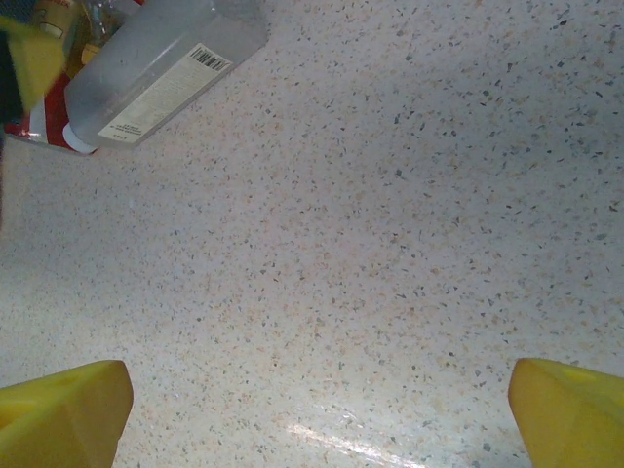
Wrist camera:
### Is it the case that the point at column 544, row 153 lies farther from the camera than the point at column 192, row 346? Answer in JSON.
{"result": false}

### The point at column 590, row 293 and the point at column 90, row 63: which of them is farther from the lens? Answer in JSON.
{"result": "point at column 90, row 63"}

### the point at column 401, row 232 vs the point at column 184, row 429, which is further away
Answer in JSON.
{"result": "point at column 184, row 429"}

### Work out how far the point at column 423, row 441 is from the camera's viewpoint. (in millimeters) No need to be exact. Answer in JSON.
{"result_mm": 193}

